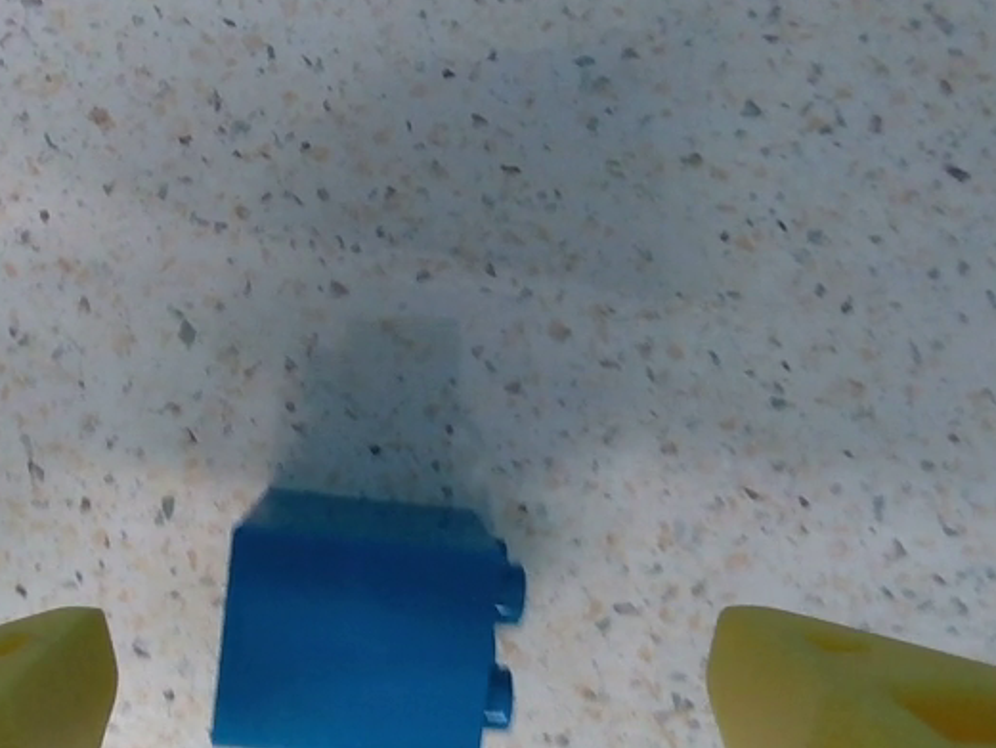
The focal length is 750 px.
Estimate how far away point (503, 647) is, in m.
0.137
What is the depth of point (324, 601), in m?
0.104
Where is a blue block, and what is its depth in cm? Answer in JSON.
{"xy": [356, 634], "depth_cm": 10.4}
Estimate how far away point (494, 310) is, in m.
0.137
